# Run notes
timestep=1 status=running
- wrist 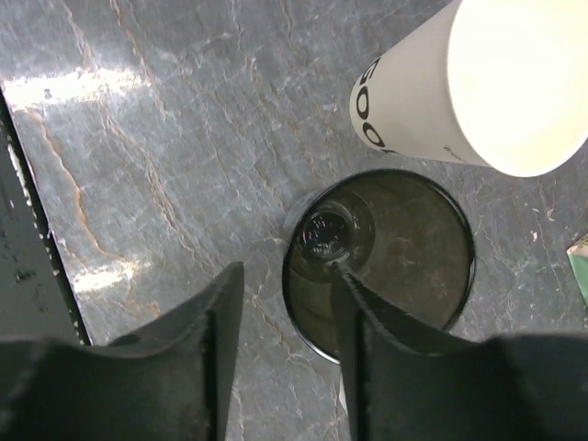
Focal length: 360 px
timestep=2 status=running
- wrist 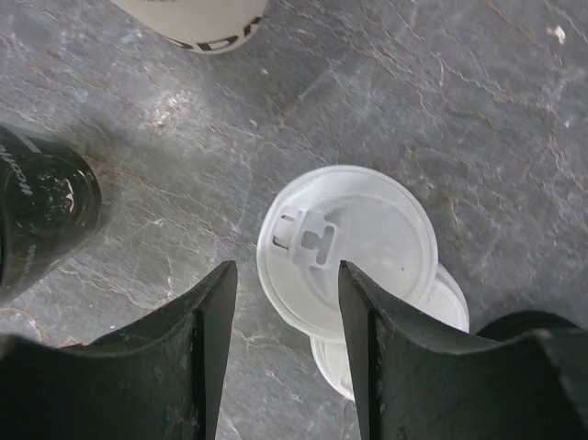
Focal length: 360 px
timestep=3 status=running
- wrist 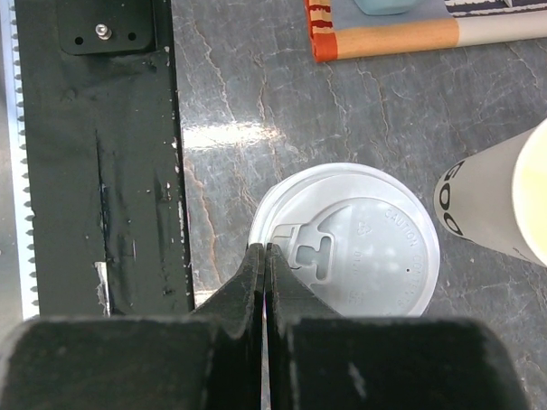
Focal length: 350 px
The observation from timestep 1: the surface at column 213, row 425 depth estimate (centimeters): 8.3
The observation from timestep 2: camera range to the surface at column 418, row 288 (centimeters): 17.4
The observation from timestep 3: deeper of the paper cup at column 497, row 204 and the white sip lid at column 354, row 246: paper cup
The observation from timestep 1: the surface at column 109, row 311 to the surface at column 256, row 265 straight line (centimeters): 9.2
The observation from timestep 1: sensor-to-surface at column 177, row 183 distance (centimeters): 21.4
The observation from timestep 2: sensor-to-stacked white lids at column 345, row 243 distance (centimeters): 17.5
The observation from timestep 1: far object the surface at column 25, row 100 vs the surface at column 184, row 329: surface at column 25, row 100
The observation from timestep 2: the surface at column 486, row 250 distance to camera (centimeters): 20.5
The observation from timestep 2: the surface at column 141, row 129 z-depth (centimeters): 18.5
